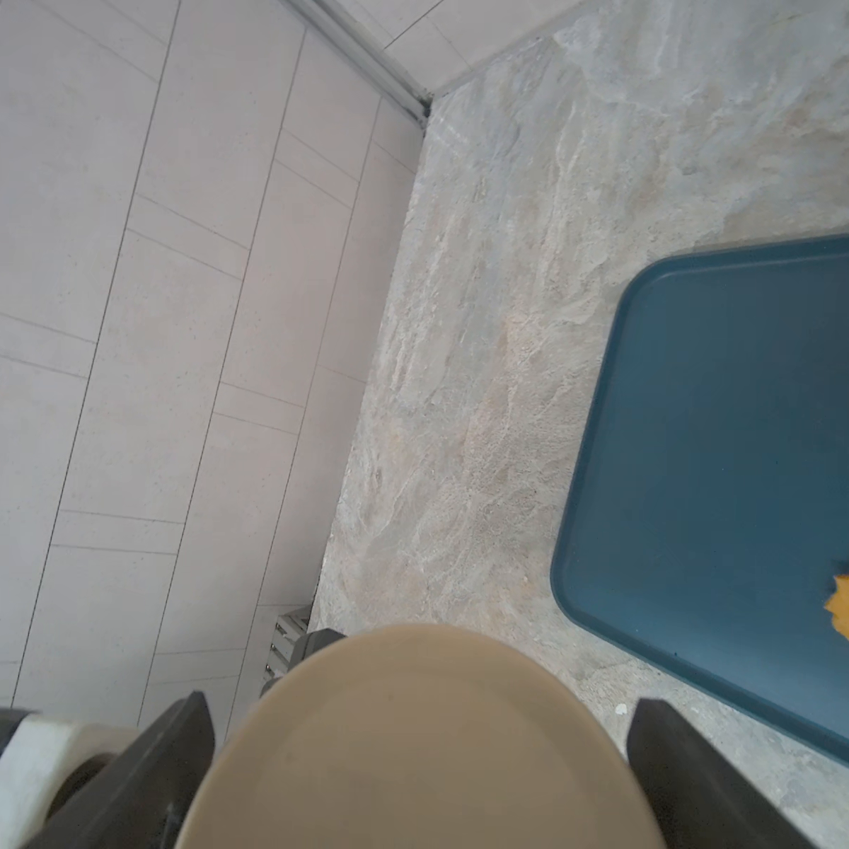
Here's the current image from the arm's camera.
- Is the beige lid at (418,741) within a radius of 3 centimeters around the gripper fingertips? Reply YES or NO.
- YES
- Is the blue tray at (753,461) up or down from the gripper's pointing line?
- down
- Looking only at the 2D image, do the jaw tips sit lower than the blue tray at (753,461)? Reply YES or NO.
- YES
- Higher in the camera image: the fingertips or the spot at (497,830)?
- the fingertips
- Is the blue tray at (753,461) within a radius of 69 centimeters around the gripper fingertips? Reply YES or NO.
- YES
